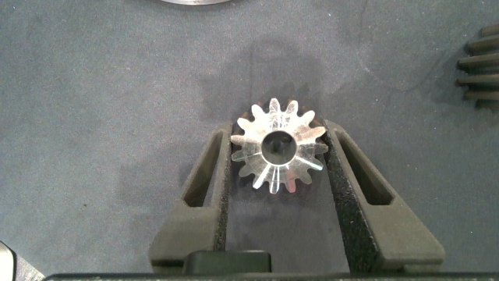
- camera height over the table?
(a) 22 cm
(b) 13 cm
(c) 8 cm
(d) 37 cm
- (b) 13 cm
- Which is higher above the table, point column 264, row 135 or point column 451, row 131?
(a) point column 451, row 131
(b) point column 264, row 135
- (b) point column 264, row 135
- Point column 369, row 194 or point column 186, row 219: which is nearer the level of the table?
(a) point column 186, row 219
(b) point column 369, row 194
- (b) point column 369, row 194
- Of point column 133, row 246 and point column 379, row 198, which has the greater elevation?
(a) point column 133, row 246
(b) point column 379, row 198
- (b) point column 379, row 198
